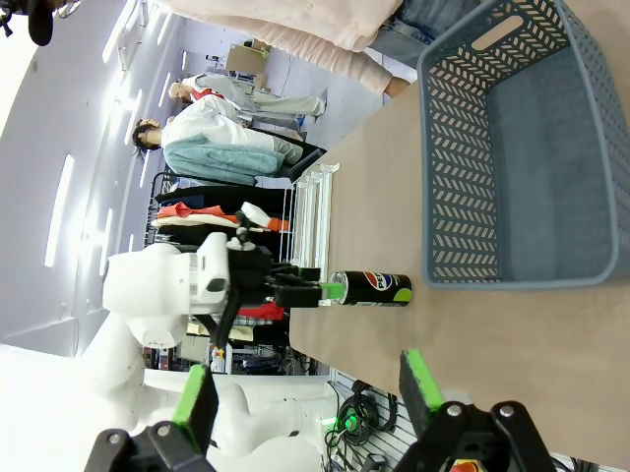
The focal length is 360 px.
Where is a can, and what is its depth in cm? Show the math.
Pixel: (366, 289)
Edges: (370, 304), (372, 272)
Apparent size = sqrt((372 - 370)^2 + (304 - 272)^2) = 32 px
True size: about 5.2 cm
Distance = focal length * true size / apparent size = 360 * 5.2 / 32 = 58.5 cm
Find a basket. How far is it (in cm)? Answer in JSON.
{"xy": [526, 142], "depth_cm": 39.2}
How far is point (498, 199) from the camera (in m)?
0.432
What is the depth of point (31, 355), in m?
1.429
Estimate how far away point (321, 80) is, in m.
3.575
